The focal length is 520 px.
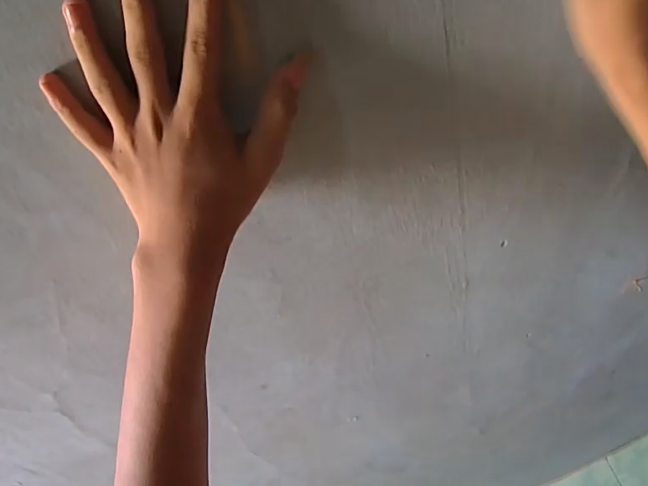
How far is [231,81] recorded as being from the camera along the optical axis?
0.278 meters

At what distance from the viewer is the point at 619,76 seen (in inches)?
10.53

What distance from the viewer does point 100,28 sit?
238 millimetres

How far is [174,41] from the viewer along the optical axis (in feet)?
0.819

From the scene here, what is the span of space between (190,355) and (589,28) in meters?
0.315

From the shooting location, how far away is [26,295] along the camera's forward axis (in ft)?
1.179

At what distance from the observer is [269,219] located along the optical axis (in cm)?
36.6

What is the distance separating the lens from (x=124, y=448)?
310 millimetres

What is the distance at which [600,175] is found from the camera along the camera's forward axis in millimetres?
407

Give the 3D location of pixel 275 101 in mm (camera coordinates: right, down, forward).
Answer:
(-28, -78, 281)

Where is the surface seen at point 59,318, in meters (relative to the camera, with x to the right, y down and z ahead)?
(-0.221, 0.062, 0.385)

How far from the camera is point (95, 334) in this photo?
41.1cm

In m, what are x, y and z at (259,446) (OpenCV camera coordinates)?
(-0.089, 0.259, 0.625)

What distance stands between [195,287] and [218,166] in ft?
0.234
